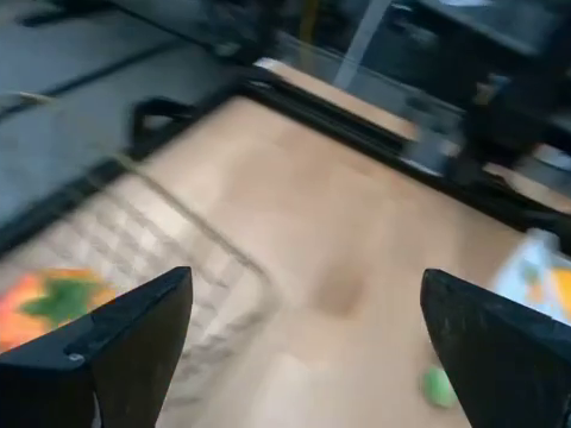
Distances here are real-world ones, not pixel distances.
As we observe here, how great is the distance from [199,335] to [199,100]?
0.35 m

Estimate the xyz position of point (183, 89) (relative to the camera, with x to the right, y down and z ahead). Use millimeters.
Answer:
(-594, -724, 2223)

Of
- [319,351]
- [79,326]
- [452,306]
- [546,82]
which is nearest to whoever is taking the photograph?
[79,326]

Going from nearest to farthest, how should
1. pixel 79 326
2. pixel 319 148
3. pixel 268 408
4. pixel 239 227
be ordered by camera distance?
pixel 79 326 < pixel 268 408 < pixel 239 227 < pixel 319 148

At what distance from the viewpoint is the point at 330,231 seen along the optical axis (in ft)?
1.50

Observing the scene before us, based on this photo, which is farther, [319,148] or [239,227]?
[319,148]

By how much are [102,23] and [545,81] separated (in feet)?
9.27

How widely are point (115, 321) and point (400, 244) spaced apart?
1.445 feet

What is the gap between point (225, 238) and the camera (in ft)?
1.33

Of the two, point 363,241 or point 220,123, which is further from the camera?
point 220,123

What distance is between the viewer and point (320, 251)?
1.408 feet

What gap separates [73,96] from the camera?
1.88 meters

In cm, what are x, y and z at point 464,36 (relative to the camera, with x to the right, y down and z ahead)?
(39.1, -39.0, 85.7)

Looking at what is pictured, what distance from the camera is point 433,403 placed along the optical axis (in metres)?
0.34

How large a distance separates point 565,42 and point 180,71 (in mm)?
2256

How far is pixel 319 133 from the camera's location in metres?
0.60

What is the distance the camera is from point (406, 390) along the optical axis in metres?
0.34

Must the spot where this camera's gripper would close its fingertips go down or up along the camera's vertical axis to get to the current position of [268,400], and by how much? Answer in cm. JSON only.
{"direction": "down", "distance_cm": 12.6}

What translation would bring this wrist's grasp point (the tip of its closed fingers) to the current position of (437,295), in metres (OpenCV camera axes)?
(0.032, 0.000, -0.013)

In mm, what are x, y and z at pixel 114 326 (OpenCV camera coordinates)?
(-31, 20, 68)

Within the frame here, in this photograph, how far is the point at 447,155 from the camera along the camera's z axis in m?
0.61

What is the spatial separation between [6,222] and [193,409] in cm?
23.0

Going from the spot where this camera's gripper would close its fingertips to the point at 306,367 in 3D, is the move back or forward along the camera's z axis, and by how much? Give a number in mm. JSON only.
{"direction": "forward", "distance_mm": 219}

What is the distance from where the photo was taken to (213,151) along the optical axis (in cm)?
50.1

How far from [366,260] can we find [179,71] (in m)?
2.26

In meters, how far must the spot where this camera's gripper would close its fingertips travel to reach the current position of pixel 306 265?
0.30
